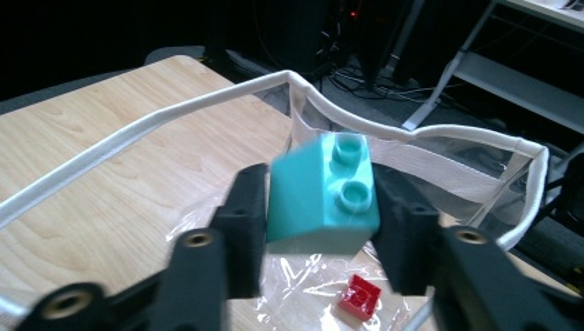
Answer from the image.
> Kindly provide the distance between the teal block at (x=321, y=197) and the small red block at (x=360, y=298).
Approx. 255 mm.
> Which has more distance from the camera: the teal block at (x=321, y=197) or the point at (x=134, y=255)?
The point at (x=134, y=255).
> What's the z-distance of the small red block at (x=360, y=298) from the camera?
Approx. 294 mm.
